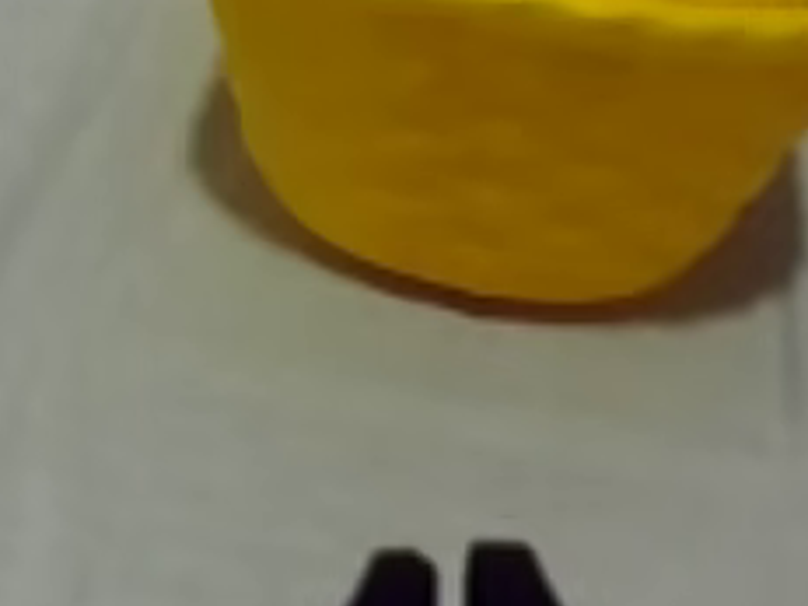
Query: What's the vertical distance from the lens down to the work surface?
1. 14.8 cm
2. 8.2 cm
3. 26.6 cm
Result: 3
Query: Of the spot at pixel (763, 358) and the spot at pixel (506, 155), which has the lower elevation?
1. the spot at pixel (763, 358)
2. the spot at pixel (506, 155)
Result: 1
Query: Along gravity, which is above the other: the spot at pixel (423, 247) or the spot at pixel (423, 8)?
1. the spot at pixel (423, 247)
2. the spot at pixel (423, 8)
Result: 2
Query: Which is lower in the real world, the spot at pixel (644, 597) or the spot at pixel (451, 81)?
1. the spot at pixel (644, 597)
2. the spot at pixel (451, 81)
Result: 1
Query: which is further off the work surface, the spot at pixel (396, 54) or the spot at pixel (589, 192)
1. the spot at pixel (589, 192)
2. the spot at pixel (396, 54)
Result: 2
